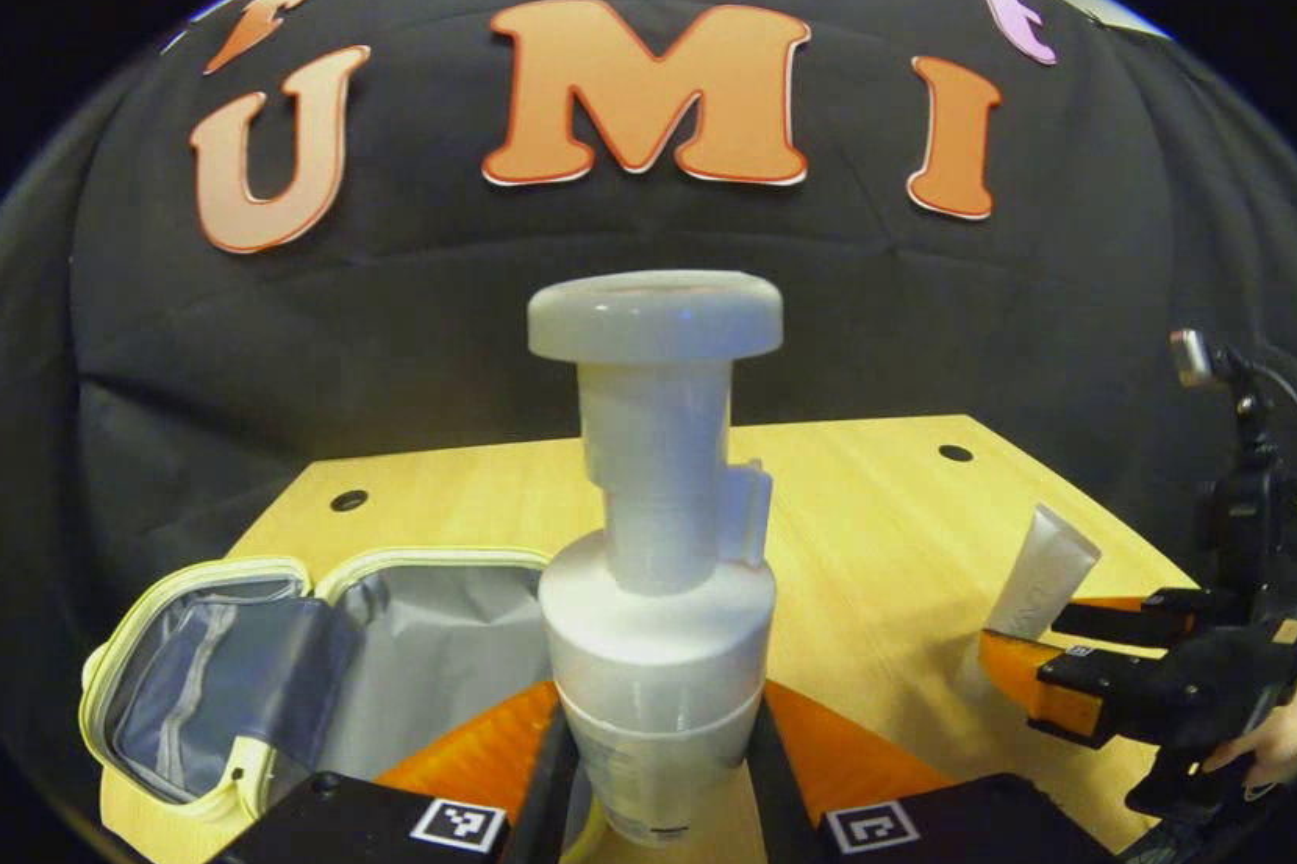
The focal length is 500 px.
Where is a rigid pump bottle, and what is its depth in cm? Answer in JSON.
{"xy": [655, 588], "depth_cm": 8.9}
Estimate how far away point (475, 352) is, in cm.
60.2
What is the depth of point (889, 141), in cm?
46.2
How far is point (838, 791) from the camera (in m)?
0.076
